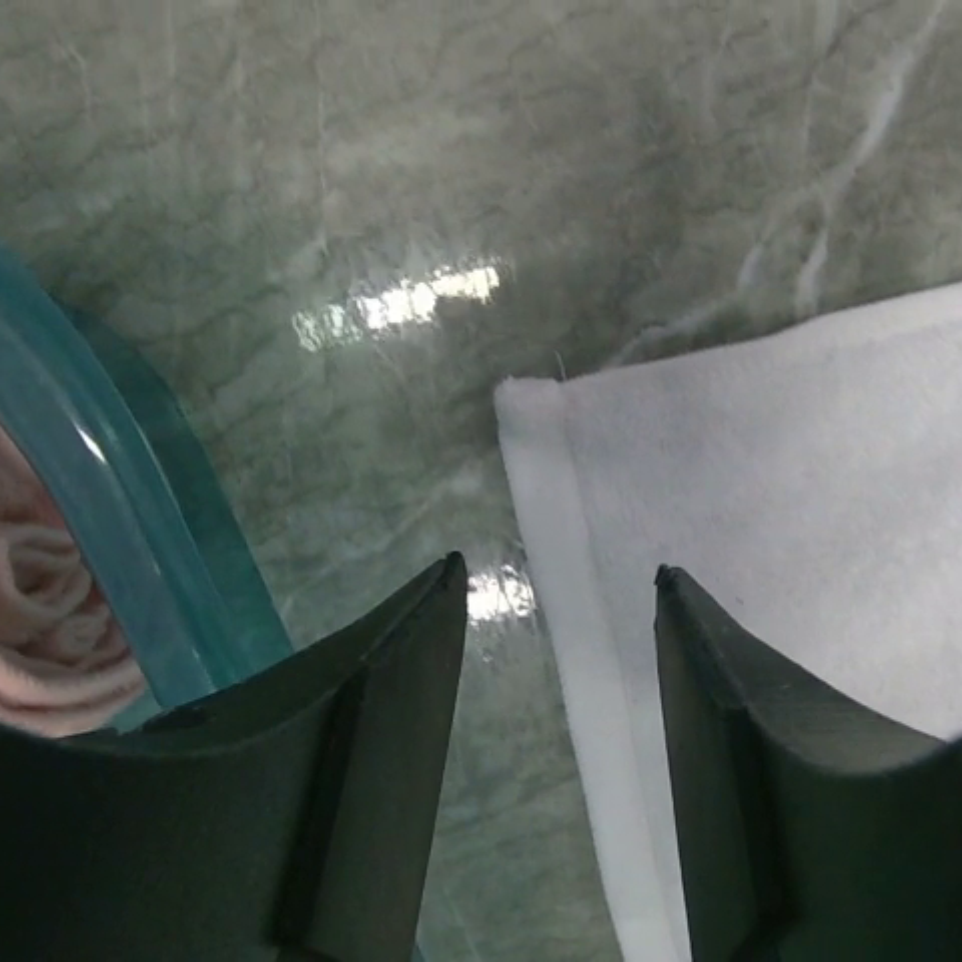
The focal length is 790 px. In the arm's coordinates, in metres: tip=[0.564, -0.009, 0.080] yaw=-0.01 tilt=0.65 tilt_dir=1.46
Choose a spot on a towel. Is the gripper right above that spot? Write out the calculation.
Towel: at (956, 492)
Spot straight below the gripper: (553, 499)
Error right in the picture ~ 0.109 m
Error up in the picture ~ 0.001 m
Picture right, in the arm's axes = (cos(yaw), sin(yaw)) = (cos(-0.01), sin(-0.01)) = (1.000, -0.010)
Picture up, in the arm's axes = (-sin(yaw), cos(yaw)) = (0.010, 1.000)
Move = error right * picture right + error up * picture up = 0.109 * (1.000, -0.010) + 0.001 * (0.010, 1.000) = (0.109, 0.000) m
New position = tip + move = (0.564, -0.009) + (0.109, 0.000) = (0.673, -0.009) m
Length of the move = sqrt(0.109**2 + 0.000**2) = 0.109 m
Lined up (within 0.02 m)? 0.109 >= 0.02, so no
